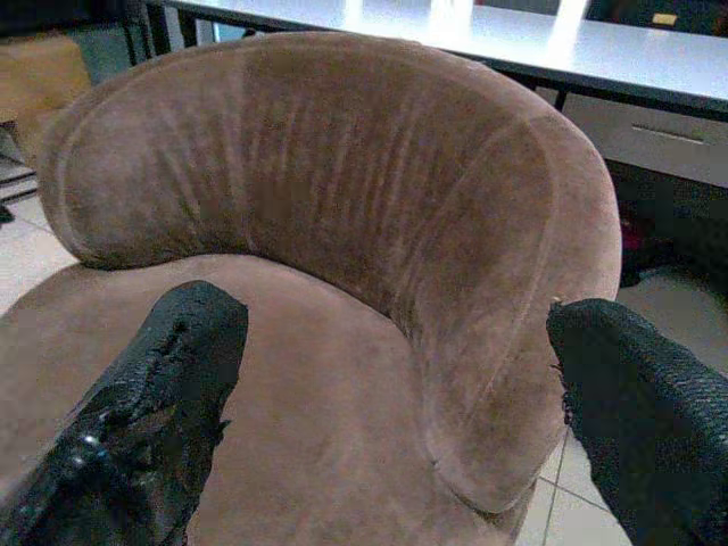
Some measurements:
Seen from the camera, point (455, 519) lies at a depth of 49.6 cm.
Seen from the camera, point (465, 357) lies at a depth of 45.9 cm.
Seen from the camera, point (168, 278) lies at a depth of 75.5 cm.
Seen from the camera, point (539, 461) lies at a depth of 41.4 cm.
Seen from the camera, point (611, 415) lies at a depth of 8.1 cm.
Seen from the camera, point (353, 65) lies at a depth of 69.8 cm.
